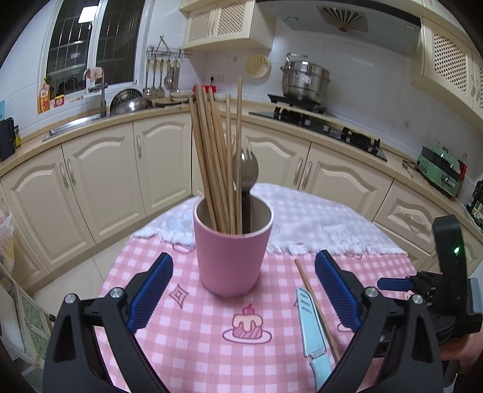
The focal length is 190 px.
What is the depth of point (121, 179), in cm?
91.7
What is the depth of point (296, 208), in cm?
38.7
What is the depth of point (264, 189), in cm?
43.2
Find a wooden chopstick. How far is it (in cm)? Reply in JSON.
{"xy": [329, 336], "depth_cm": 16.6}
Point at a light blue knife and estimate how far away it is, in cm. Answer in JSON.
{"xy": [314, 340], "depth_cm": 16.3}
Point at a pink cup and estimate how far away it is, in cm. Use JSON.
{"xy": [230, 261], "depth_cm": 17.0}
